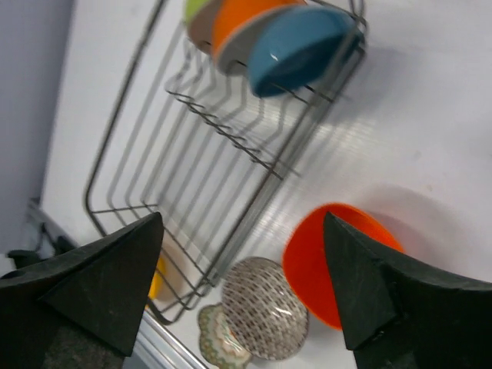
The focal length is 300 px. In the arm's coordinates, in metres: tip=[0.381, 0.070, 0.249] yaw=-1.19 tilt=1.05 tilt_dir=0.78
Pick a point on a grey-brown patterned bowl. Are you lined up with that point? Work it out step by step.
Grey-brown patterned bowl: pixel (267, 320)
Spot straight below the gripper: (365, 207)
Error right in the picture: about -0.120 m
Error up in the picture: about -0.148 m
Picture right, in the arm's axes = (cos(yaw), sin(yaw)) = (cos(-1.19), sin(-1.19)) = (0.372, -0.928)
Picture up, in the arm's axes = (-sin(yaw), cos(yaw)) = (0.928, 0.372)
Move = error right * picture right + error up * picture up = -0.120 * (0.372, -0.928) + (-0.148) * (0.928, 0.372) = (-0.182, 0.056) m
Target = tip + move = (0.381, 0.070) + (-0.182, 0.056) = (0.199, 0.126) m
Length of the move = sqrt((-0.182)^2 + 0.056^2) = 0.190 m
Lined up (within 0.02 m)? 0.190 >= 0.02, so no
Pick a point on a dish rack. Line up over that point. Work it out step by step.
Dish rack: pixel (195, 150)
Spot straight below the gripper: (365, 207)
Error right in the picture: about -0.254 m
Error up in the picture: about 0.086 m
Picture right, in the arm's axes = (cos(yaw), sin(yaw)) = (cos(-1.19), sin(-1.19)) = (0.372, -0.928)
Picture up, in the arm's axes = (-sin(yaw), cos(yaw)) = (0.928, 0.372)
Move = error right * picture right + error up * picture up = -0.254 * (0.372, -0.928) + 0.086 * (0.928, 0.372) = (-0.015, 0.268) m
Target = tip + move = (0.381, 0.070) + (-0.015, 0.268) = (0.366, 0.338) m
Length of the move = sqrt((-0.015)^2 + 0.268^2) = 0.268 m
Lined up before moving (within 0.02 m)? 0.268 >= 0.02, so no
